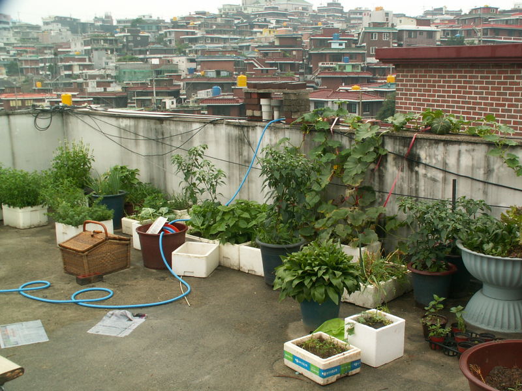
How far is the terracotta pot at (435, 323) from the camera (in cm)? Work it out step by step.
Edge pixels: (421, 325), (447, 325)
True size ≈ 15.5 cm
Apparent size = 447 − 421 = 26 px
Focal length ≈ 650 px
Distance from the camera = focal length × true size / apparent size = 650 × 15.5 / 26 = 387.5 cm
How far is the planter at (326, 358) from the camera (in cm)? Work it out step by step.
Edge pixels: (286, 341), (355, 373)
True size ≈ 42.0 cm
Apparent size = √((355 − 286)² + (373 − 341)²) = 76 px
Distance from the camera = focal length × true size / apparent size = 650 × 42.0 / 76 = 359.2 cm
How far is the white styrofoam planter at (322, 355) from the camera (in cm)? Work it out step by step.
Edge pixels: (286, 342), (356, 373)
True size ≈ 42.4 cm
Apparent size = √((356 − 286)² + (373 − 342)²) = 77 px
Distance from the camera = focal length × true size / apparent size = 650 × 42.4 / 77 = 357.9 cm
